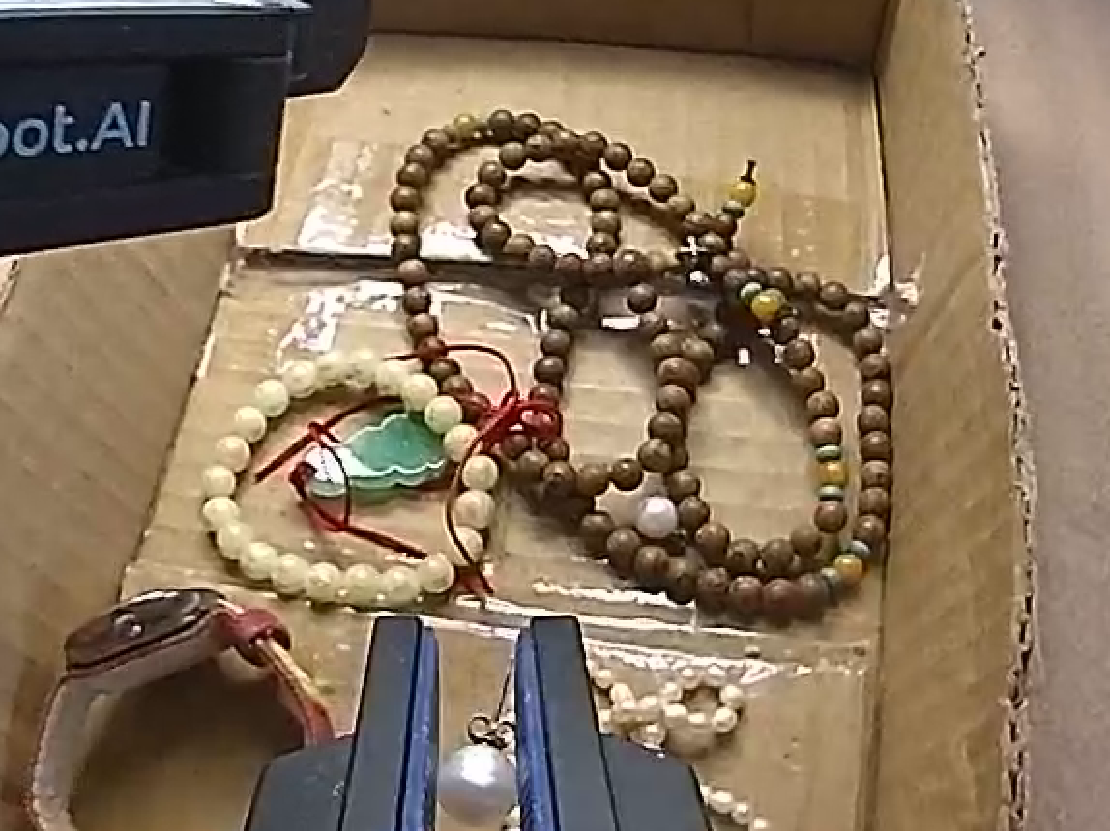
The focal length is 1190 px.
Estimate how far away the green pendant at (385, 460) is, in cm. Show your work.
Actual size ≈ 2.9 cm
Edges: (313, 494), (438, 437)
Apparent size = √((438 − 313)² + (494 − 437)²) = 137 px
Depth = focal length × actual size / apparent size = 1190 × 2.9 / 137 = 25.2 cm
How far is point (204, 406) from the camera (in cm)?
26.5
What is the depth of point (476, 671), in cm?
22.3
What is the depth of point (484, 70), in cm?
30.8
